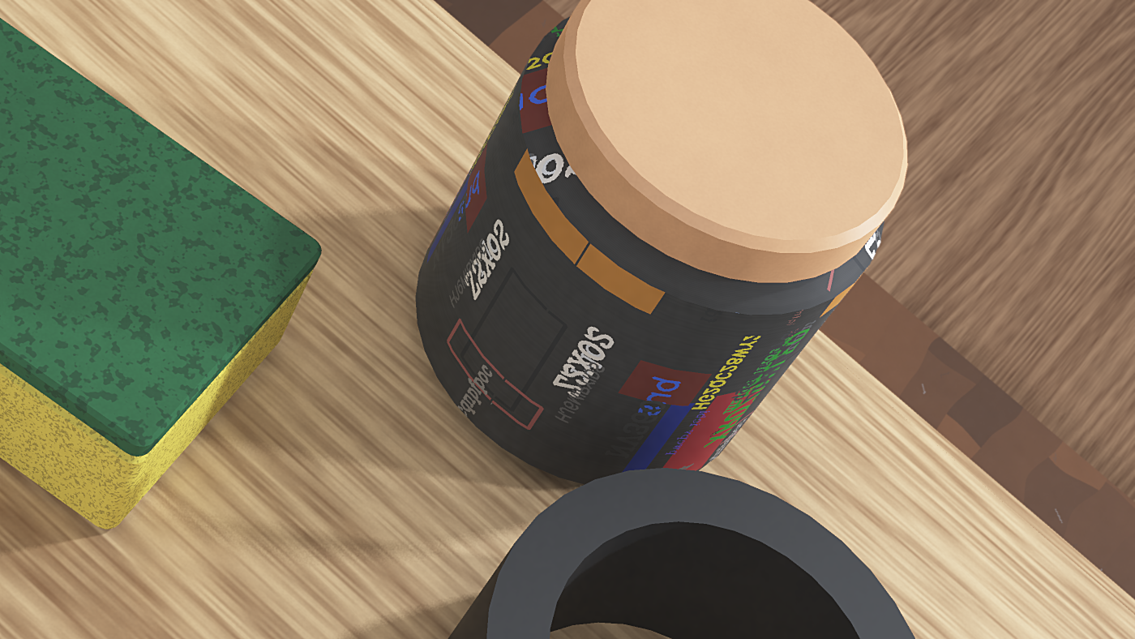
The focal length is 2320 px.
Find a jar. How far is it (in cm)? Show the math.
Location: (657, 229)
Edges: (488, 136), (827, 316)
Size in pixels = √((827 - 488)² + (316 - 136)²) = 384 px
Physical size ≈ 8.7 cm
Distance = focal length · physical size / size in pixels = 2320 · 8.7 / 384 = 52.6 cm
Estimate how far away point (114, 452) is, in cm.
48.4
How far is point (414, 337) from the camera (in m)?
0.57
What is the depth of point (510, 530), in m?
0.55
